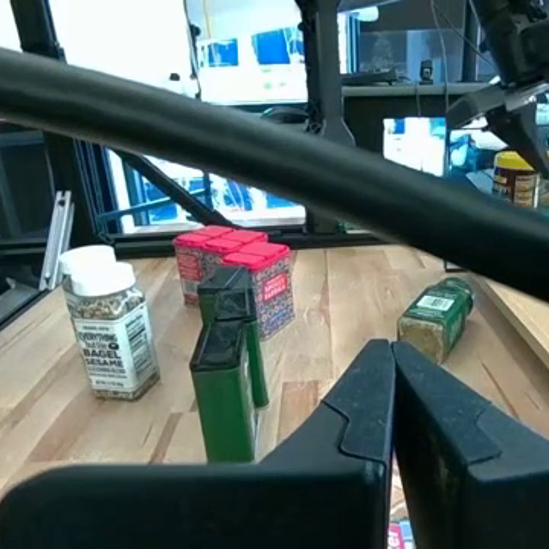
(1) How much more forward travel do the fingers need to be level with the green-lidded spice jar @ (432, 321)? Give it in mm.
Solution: 294 millimeters
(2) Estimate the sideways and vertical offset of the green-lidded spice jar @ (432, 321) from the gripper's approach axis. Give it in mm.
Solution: Right: 70 millimeters; down: 131 millimeters
